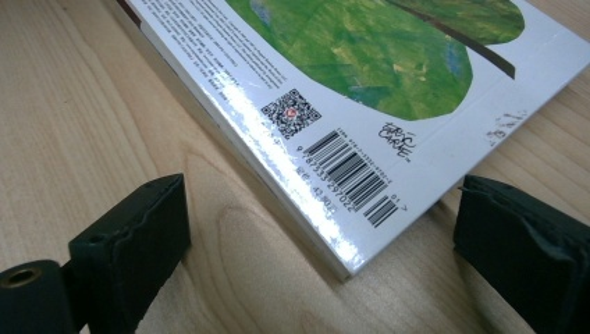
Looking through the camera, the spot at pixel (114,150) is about 12 centimetres away.
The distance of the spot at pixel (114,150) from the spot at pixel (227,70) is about 6 centimetres.
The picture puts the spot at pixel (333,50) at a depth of 11 centimetres.
